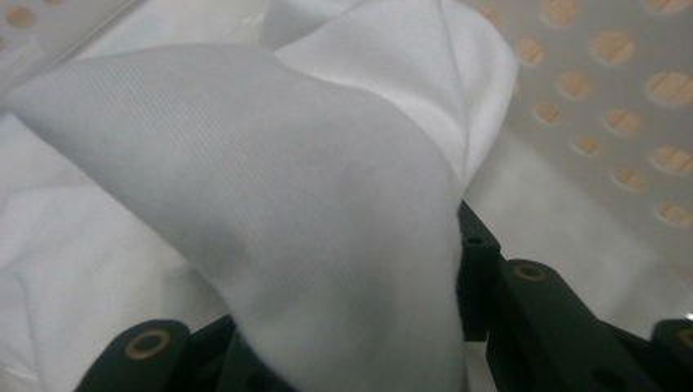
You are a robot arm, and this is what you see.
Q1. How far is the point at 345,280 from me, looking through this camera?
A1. I'd say 5.7 cm.

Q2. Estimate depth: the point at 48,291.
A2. The depth is 11.0 cm.

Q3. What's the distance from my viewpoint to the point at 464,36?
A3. Its depth is about 8.9 cm.

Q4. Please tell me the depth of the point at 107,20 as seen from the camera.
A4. Roughly 15.3 cm.

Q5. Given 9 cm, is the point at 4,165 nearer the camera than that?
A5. No.

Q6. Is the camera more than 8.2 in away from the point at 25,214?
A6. No.

